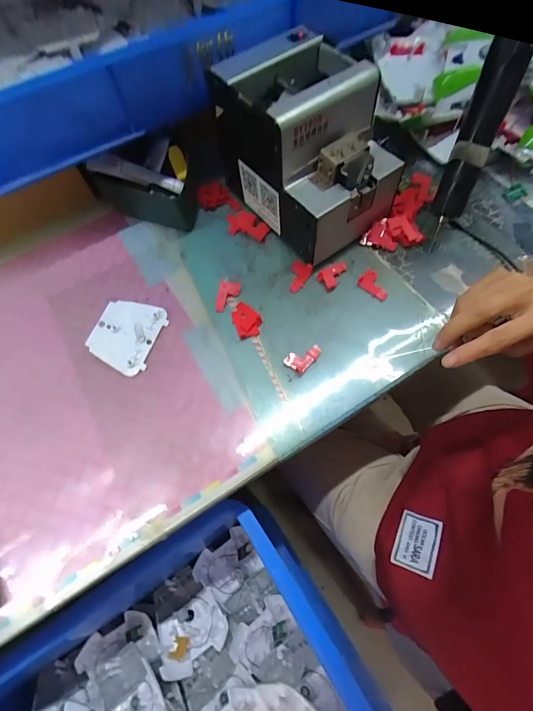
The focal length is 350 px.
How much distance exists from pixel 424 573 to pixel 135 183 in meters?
0.545

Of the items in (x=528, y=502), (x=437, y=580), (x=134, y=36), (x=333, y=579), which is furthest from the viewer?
(x=333, y=579)

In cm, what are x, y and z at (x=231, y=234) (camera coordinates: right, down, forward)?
(-4.5, -15.4, 44.1)

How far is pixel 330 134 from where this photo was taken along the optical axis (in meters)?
0.339

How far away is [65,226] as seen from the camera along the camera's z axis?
466 mm

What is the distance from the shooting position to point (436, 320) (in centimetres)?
36.6

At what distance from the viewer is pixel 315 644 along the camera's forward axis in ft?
1.085

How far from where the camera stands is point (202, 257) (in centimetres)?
42.9

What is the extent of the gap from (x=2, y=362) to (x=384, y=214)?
1.551 feet

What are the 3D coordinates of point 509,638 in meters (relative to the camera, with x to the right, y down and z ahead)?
(0.170, 0.198, 0.243)

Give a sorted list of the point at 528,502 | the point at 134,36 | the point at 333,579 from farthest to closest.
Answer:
the point at 333,579 > the point at 134,36 > the point at 528,502

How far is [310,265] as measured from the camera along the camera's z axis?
0.401 meters

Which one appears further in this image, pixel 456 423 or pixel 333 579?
pixel 333 579

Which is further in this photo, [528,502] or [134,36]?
[134,36]

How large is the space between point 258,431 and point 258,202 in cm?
26.9

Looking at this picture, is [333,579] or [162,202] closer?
[162,202]

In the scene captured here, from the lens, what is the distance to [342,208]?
355 millimetres

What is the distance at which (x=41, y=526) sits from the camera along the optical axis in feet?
1.022

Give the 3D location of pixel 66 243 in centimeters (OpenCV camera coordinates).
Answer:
(-26.4, -14.7, 45.8)

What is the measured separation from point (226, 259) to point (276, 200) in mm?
91

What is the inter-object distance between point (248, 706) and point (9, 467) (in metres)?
0.388

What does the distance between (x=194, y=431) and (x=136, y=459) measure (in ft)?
0.198

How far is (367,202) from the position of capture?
0.374 m
